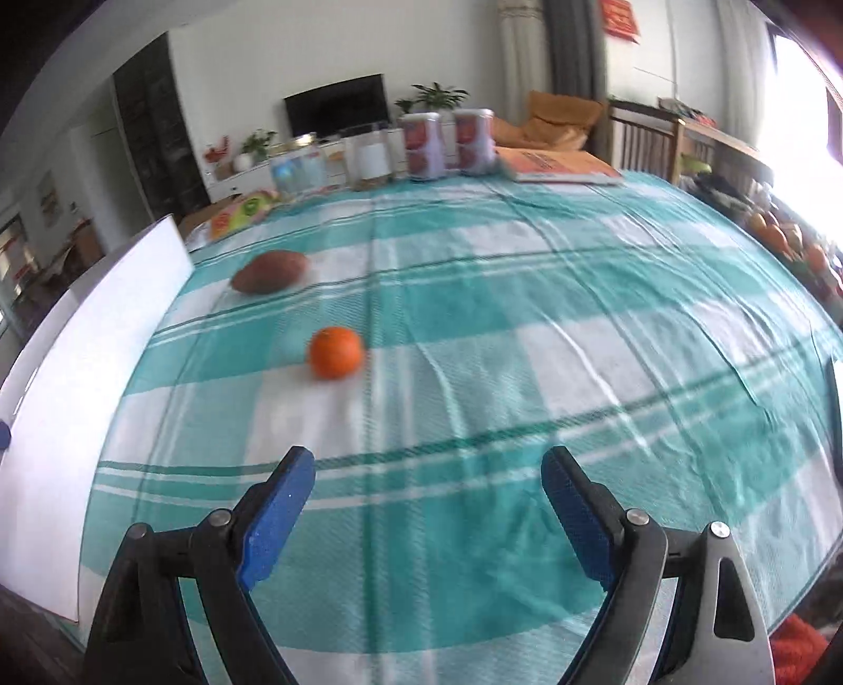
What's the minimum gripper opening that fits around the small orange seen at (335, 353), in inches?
Roughly 1.4 in.
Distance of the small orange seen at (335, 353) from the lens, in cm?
Roughly 18.9 cm.
